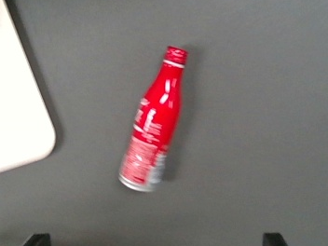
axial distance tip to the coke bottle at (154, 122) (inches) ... 11.0
